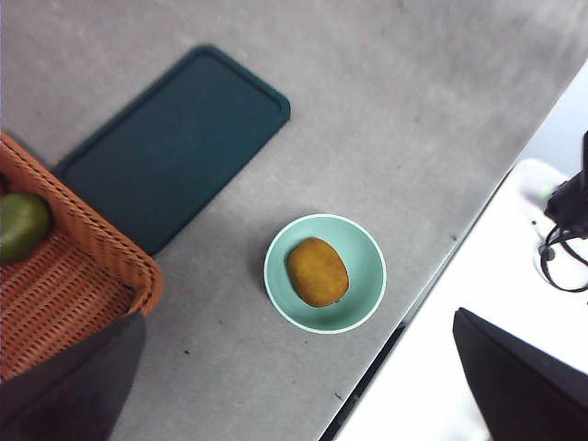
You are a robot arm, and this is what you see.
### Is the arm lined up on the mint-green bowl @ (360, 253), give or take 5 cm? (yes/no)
no

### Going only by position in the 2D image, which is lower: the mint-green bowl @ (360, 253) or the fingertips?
the fingertips

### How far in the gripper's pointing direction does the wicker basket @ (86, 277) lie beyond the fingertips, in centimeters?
~28.3 cm

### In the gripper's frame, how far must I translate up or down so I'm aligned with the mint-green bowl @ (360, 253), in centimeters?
down 11.4 cm

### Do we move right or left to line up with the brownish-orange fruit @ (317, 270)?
right

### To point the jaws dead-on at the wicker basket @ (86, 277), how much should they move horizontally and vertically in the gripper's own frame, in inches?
left 8.8 in, then down 5.4 in

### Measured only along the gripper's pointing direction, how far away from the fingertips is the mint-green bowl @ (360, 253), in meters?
~0.294 m

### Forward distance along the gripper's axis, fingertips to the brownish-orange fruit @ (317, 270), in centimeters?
~27.0 cm

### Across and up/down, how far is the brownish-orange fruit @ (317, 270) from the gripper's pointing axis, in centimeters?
right 1.5 cm, then down 12.2 cm

